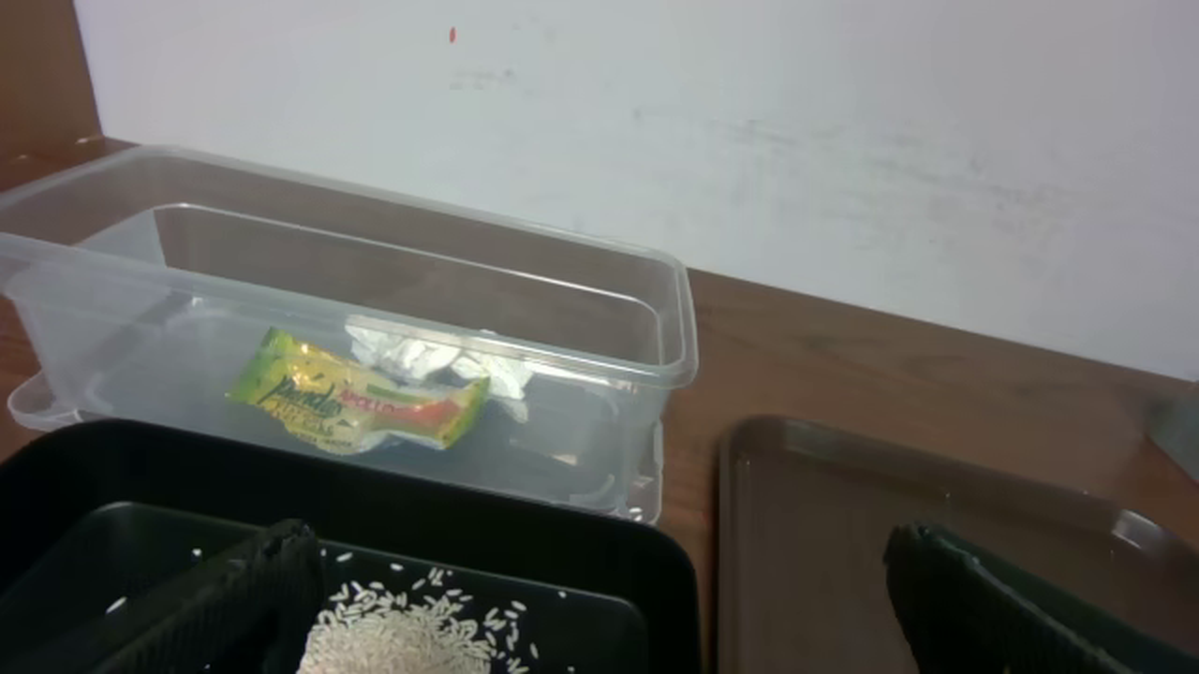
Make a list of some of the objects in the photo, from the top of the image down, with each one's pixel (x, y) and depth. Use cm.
- clear plastic container: [143, 283], 24.2 cm
- white crumpled wrapper: [405, 358], 26.4 cm
- yellow green snack packet: [328, 401], 28.0 cm
- brown tray: [808, 512], 34.5 cm
- black plastic tray: [92, 515], 25.5 cm
- white rice pile: [373, 630], 23.7 cm

